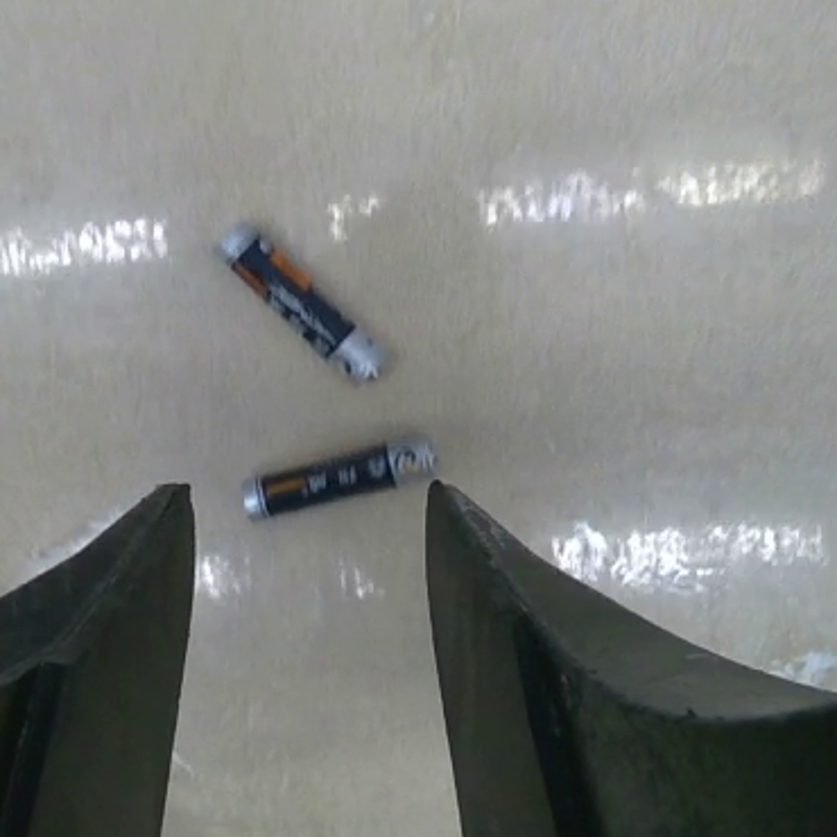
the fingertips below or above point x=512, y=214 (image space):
below
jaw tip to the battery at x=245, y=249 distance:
6.3 cm
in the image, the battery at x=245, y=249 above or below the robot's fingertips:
above
